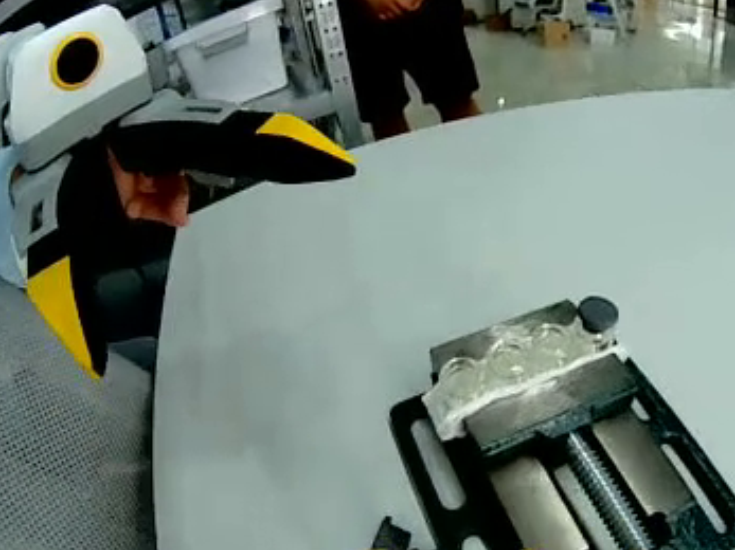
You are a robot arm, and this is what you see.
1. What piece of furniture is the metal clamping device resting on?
Table
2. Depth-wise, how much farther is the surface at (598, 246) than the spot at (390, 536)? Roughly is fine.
The surface at (598, 246) is farther by 0.13 m.
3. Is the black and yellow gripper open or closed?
It is open.
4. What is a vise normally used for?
Holding a workpiece firmly in place
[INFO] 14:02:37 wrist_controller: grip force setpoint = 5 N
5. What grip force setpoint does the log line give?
5 N
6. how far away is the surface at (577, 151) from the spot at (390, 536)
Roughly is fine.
The distance is about 0.42 m.
